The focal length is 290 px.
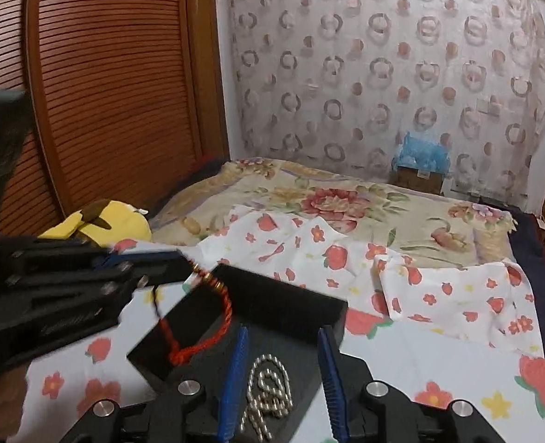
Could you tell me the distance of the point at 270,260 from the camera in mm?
693

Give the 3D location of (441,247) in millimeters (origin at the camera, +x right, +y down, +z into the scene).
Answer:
(555, 69, 822)

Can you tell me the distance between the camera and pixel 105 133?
33.80 inches

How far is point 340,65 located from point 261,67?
598mm

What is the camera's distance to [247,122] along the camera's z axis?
7.354 feet

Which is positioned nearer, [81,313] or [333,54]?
[81,313]

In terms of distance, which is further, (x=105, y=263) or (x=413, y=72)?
(x=413, y=72)

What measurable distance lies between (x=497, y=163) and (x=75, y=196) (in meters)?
2.226

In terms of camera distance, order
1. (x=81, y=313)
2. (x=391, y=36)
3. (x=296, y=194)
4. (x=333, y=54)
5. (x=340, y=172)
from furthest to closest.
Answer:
(x=340, y=172) > (x=333, y=54) > (x=391, y=36) > (x=296, y=194) > (x=81, y=313)

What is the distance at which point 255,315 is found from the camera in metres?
0.266

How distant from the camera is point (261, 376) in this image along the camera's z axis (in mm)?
210

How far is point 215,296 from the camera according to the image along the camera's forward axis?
26.6cm

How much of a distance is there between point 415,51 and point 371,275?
1601 mm

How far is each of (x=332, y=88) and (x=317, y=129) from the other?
0.334 metres

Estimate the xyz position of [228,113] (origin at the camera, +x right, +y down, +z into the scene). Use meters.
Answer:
(-0.365, -0.906, 2.244)

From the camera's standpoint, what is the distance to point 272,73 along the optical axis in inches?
76.39

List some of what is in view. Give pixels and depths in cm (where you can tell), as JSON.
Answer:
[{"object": "bed", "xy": [331, 197], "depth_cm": 116.4}, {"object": "yellow plush toy", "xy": [99, 225], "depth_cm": 64.8}, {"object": "black open box", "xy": [285, 297], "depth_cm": 23.9}, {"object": "red cord bracelet", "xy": [201, 345]}, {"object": "silver bead necklace", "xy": [268, 392]}]

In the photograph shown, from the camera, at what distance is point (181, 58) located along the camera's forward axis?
42.84 inches
